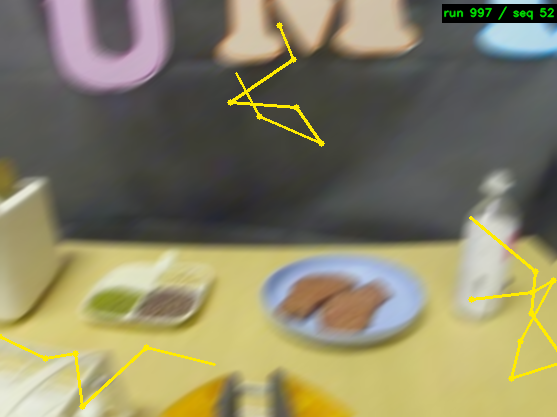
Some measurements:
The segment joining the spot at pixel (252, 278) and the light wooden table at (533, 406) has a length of 16.0 inches.
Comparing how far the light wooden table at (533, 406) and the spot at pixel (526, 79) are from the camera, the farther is the spot at pixel (526, 79).
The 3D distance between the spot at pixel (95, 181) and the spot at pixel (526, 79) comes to 33.9 inches.
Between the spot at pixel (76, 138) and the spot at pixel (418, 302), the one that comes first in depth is the spot at pixel (418, 302).
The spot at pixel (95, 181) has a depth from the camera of 33.2 inches.
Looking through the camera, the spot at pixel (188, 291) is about 22.1 inches away.
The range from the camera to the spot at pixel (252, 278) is 23.9 inches.
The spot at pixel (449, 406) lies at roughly 13.8 inches from the camera.
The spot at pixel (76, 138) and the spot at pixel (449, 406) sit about 32.2 inches from each other.
